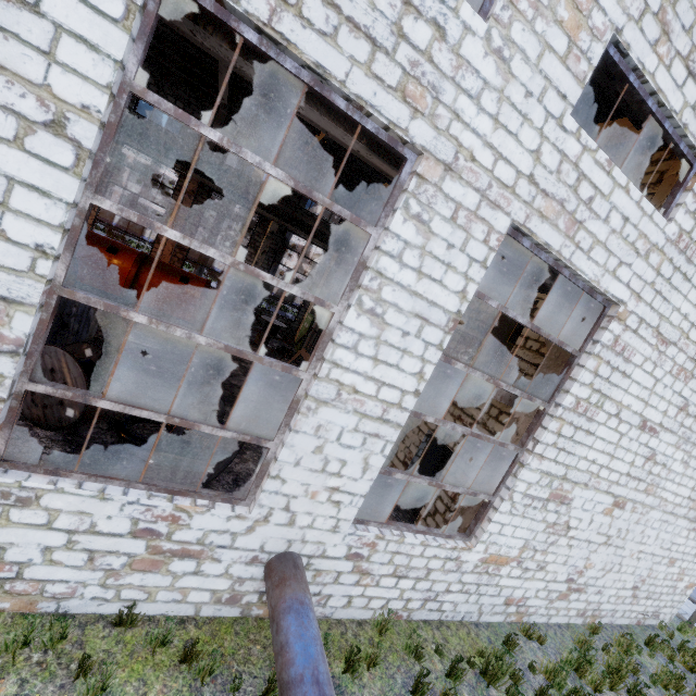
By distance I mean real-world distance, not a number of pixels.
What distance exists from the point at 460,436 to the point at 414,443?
1737 millimetres

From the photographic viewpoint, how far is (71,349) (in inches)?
271

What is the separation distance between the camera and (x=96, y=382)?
21.8 ft

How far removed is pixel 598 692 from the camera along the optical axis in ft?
23.0

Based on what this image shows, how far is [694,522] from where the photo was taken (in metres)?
9.58

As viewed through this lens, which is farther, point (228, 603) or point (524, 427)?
point (524, 427)

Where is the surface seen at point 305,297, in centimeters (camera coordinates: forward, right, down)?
(427, -53, -62)

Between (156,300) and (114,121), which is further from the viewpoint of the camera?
(156,300)

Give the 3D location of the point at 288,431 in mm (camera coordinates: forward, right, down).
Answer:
(4672, -796, 1117)

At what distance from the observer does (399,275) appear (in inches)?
175

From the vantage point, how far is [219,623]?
506cm

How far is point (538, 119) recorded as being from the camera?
14.4 feet

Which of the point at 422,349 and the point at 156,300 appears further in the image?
the point at 156,300

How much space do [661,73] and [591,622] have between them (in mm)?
12277

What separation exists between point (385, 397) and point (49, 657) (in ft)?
16.0

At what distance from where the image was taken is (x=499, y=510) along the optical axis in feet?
21.6

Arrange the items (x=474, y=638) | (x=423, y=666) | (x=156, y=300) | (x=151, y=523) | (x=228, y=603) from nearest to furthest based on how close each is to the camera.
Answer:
(x=151, y=523)
(x=228, y=603)
(x=423, y=666)
(x=474, y=638)
(x=156, y=300)

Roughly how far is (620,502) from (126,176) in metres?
42.3

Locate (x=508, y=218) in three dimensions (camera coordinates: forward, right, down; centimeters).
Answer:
(470, 217, -175)

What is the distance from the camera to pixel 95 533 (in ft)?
13.6

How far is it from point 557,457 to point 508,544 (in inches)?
80.5

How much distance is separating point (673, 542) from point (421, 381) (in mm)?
10252

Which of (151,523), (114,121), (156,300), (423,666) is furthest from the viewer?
(156,300)
